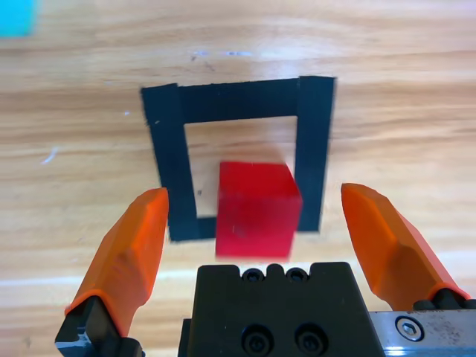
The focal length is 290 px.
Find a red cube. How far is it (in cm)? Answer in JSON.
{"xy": [260, 201], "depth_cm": 13.8}
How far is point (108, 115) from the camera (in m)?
0.158
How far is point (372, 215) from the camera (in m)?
0.108
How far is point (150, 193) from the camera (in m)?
0.128
